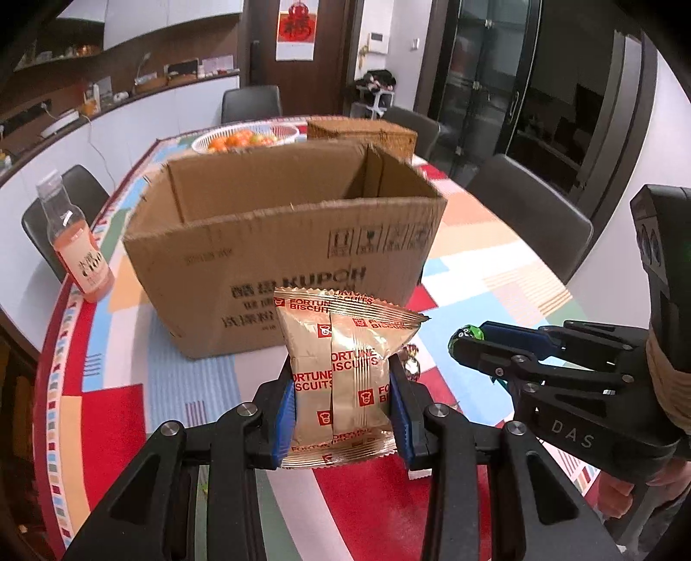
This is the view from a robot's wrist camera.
Q1. which is deeper pixel (542, 320) or pixel (272, 91)
(A) pixel (542, 320)
(B) pixel (272, 91)
A1. B

Q2. Pixel (272, 91) is how far from pixel (226, 181)?
(A) 48.7 centimetres
(B) 88.2 centimetres
(C) 159.7 centimetres
(D) 289.2 centimetres
A2. C

Q3. What distance separates pixel (464, 289) from the camera?
(A) 71.2 centimetres
(B) 33.8 centimetres
A3. B

Q4. Which is closer to the camera if you compare pixel (479, 349) and pixel (324, 82)?
(A) pixel (324, 82)
(B) pixel (479, 349)
A4. B

Q5. How much distance separates the camera from pixel (226, 181)?
(A) 80.3 centimetres
(B) 44.6 centimetres
(C) 24.7 centimetres
A5. C

Q6. distance from camera to pixel (248, 292)?
(A) 18.6 centimetres
(B) 13.3 centimetres
A6. A

